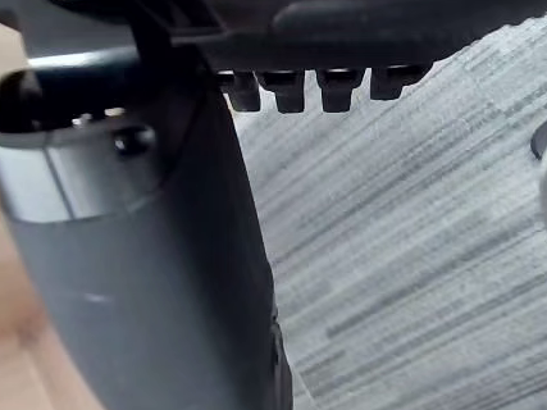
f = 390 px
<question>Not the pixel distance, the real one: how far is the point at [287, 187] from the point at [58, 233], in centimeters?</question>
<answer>approx. 55.7 cm</answer>
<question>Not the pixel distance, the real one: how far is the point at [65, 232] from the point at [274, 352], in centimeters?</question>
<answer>approx. 4.9 cm</answer>
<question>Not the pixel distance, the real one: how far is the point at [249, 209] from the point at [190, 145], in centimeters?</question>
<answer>approx. 2.1 cm</answer>
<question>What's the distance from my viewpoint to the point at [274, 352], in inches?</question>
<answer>approx. 3.3 in</answer>
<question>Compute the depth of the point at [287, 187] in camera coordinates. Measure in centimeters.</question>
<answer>approx. 60.5 cm</answer>
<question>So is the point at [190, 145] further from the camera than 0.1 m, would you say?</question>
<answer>no</answer>
